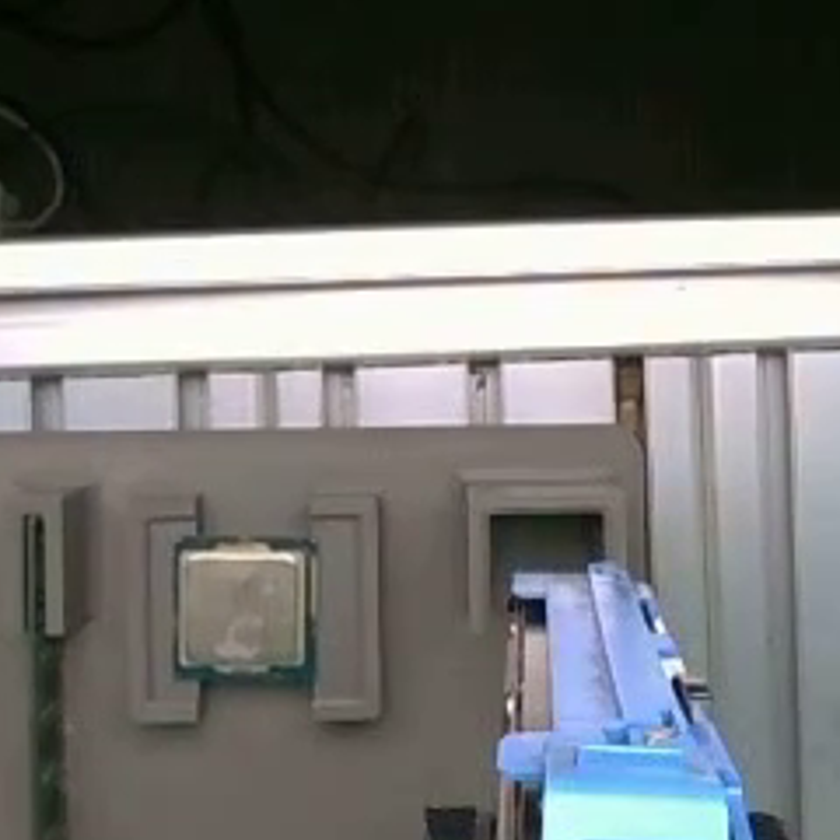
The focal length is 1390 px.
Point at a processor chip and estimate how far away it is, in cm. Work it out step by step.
Pixel: (239, 589)
Edge pixels: (245, 540), (245, 677)
Span in pixels = 677 - 540 = 137 px
Real span ~ 3.5 cm
Depth = focal length * real span / span in pixels = 1390 * 3.5 / 137 = 35.5 cm
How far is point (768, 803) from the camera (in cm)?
38.1
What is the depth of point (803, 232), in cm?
38.2
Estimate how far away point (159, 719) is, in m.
0.357
